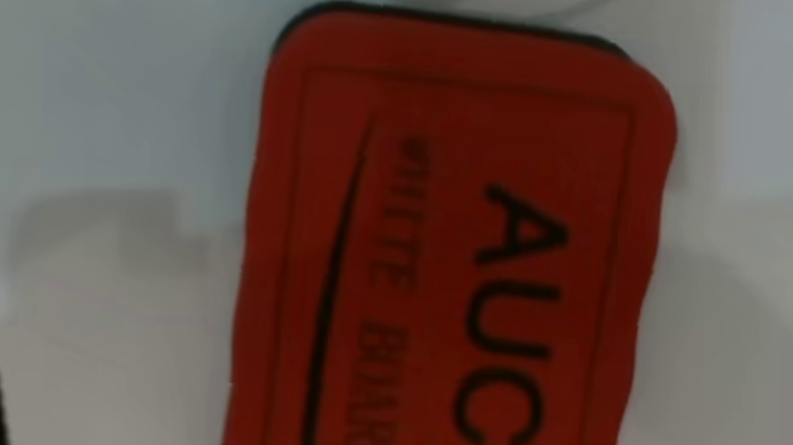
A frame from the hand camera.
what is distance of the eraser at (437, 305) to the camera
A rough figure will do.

Approximately 16 centimetres.

